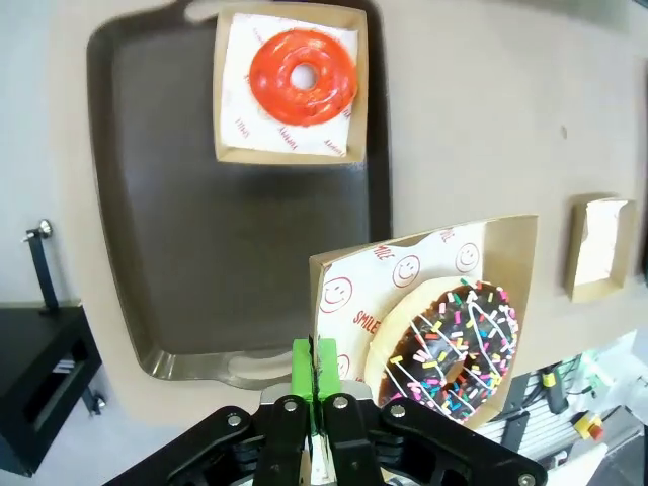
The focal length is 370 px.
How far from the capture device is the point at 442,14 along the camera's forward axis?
32.3 centimetres

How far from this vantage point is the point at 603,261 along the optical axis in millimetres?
445

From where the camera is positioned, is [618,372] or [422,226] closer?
[422,226]

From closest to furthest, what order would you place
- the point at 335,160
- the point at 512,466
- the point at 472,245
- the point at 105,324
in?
the point at 512,466, the point at 472,245, the point at 335,160, the point at 105,324

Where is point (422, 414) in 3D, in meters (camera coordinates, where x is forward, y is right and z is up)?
(0.095, 0.028, -0.048)

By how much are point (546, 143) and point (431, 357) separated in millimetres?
353

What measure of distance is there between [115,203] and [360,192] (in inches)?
9.80

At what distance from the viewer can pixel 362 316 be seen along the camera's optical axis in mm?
173

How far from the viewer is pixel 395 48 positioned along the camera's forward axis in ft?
1.077

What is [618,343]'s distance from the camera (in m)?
0.674

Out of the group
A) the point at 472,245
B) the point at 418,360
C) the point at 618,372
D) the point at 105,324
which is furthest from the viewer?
the point at 618,372

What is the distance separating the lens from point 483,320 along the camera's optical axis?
17.5 centimetres

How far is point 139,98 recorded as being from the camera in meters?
0.308

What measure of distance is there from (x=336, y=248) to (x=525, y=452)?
34.17 inches

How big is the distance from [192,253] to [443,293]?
0.883 ft

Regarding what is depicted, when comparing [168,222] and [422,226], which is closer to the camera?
[168,222]

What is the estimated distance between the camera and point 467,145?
36.7 cm

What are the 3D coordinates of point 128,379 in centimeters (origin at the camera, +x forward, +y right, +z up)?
(39.7, -24.7, -16.6)

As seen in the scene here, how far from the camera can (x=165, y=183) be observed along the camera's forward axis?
1.100 ft

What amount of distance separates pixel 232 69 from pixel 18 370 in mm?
1037

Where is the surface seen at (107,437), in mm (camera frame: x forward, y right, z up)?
(1384, -1042, -919)

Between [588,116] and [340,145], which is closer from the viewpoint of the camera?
[340,145]

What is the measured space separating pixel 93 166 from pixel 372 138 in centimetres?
27.3
